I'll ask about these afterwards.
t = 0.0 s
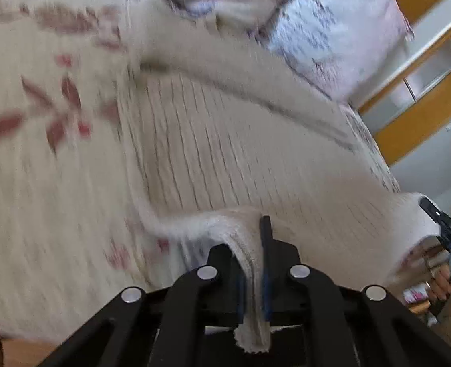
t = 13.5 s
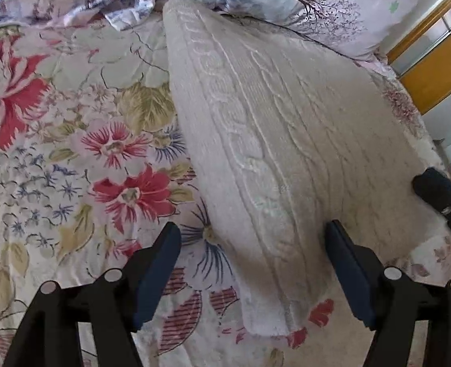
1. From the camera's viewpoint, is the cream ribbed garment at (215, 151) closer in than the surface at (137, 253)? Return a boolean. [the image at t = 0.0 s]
False
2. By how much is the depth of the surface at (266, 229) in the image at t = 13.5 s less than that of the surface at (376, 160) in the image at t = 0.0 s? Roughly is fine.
50 centimetres
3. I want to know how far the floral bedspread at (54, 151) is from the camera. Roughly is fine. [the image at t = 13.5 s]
11 centimetres
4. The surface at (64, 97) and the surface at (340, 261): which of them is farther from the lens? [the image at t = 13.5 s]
The surface at (64, 97)
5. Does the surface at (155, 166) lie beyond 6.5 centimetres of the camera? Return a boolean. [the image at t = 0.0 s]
True
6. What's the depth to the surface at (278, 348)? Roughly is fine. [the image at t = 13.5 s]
11 centimetres
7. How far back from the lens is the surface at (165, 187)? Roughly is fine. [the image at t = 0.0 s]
16 centimetres
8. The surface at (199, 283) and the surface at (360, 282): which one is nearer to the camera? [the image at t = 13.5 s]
The surface at (360, 282)
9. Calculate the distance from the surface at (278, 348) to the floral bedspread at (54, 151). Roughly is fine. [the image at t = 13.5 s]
16 centimetres
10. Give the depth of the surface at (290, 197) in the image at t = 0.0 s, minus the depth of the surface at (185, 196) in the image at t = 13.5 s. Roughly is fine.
10 centimetres
